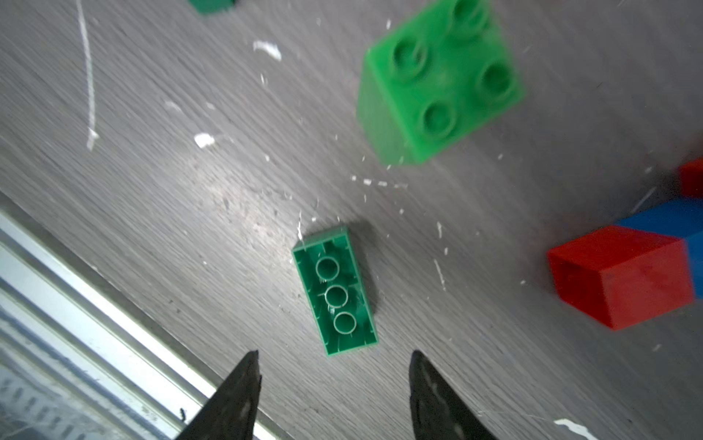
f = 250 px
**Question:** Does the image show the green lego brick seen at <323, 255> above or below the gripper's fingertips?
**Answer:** above

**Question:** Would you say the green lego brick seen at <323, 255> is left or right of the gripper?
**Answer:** left

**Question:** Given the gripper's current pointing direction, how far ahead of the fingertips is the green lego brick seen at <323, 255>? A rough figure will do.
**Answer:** approx. 0.05m

